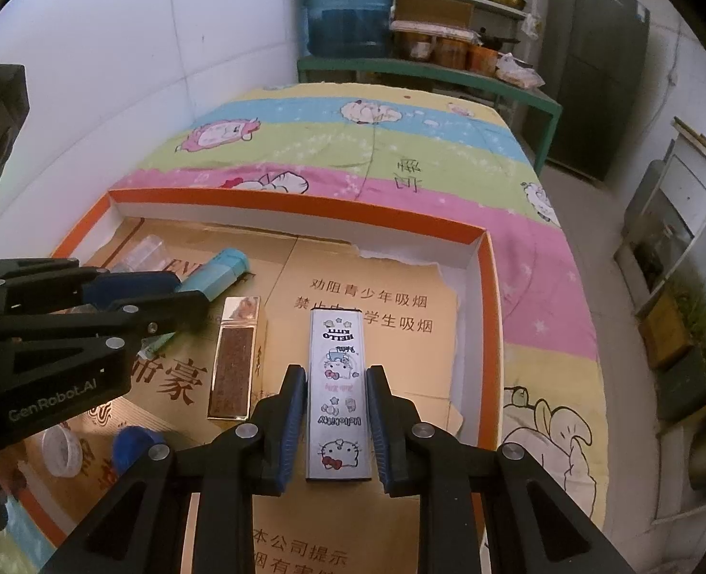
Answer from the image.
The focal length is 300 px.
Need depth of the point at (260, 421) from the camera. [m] 0.08 m
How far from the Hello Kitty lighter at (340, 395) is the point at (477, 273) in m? 0.10 m
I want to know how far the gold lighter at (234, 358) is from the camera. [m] 0.11 m
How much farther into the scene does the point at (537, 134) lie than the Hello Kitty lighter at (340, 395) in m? 1.37 m
